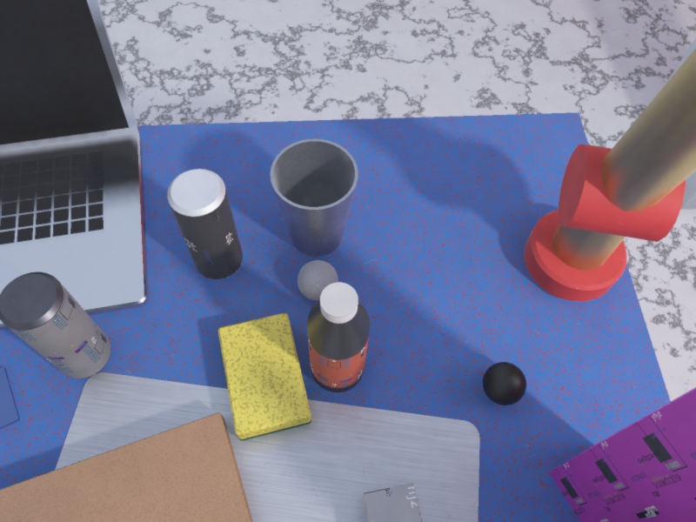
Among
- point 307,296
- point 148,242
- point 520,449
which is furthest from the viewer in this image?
point 148,242

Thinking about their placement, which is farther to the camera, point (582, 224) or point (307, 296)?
point (307, 296)

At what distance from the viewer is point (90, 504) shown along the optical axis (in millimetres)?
524

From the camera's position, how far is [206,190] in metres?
0.56

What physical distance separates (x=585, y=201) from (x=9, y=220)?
60.4 cm

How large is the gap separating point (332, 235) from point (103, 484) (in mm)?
317

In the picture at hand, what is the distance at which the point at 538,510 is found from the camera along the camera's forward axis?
55.7 cm

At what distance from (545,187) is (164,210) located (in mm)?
453

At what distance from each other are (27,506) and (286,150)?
396 mm

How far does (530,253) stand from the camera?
660 millimetres

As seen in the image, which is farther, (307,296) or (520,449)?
(307,296)

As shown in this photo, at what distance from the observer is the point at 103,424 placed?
584mm

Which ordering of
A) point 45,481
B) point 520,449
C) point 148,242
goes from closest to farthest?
1. point 45,481
2. point 520,449
3. point 148,242

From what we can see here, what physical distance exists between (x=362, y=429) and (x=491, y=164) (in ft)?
1.19

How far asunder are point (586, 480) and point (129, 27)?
2.19 metres

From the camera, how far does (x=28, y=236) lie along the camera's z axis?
0.67m

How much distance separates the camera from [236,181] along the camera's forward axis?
28.61 inches

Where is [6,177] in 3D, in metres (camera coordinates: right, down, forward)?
(-0.396, -0.096, 0.706)

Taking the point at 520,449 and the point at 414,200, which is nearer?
the point at 520,449

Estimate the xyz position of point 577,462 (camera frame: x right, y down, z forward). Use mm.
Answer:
(192, 169, 510)

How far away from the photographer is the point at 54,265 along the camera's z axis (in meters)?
0.65

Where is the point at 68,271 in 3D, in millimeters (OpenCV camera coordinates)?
(-299, 12, 650)

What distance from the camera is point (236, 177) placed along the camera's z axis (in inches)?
28.71
